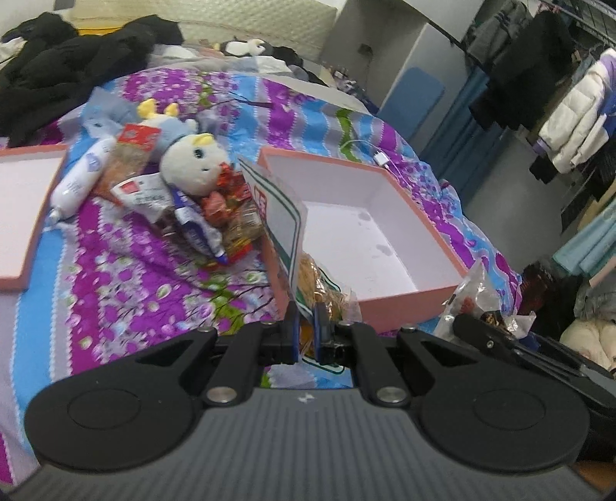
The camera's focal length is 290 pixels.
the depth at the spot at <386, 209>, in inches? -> 26 inches.
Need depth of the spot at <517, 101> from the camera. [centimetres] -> 108 centimetres.
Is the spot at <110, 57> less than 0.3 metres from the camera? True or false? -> False.
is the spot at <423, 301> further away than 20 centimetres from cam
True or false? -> True.
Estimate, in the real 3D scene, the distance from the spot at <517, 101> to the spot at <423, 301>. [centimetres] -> 141 centimetres.
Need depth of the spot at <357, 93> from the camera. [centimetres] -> 200 centimetres.
